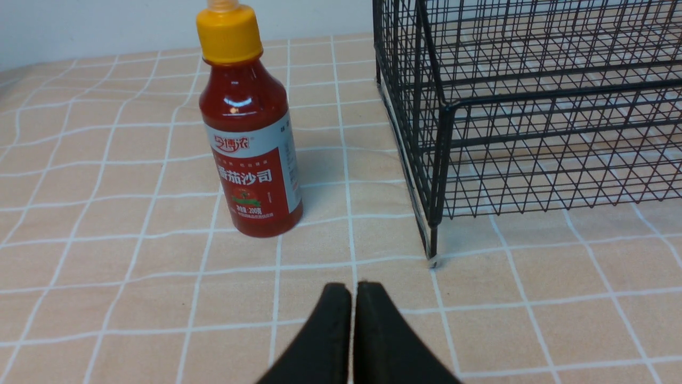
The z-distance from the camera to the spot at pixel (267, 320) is 10.7 in.
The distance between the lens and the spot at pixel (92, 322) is 10.9 in.
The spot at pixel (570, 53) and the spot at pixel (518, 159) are 6.9 in apart.
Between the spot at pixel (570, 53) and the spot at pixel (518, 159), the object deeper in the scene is the spot at pixel (570, 53).
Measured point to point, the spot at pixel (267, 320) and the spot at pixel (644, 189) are 10.3 in apart.
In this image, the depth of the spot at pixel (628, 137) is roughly 15.2 in.
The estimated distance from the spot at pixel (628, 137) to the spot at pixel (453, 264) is 8.0 in.
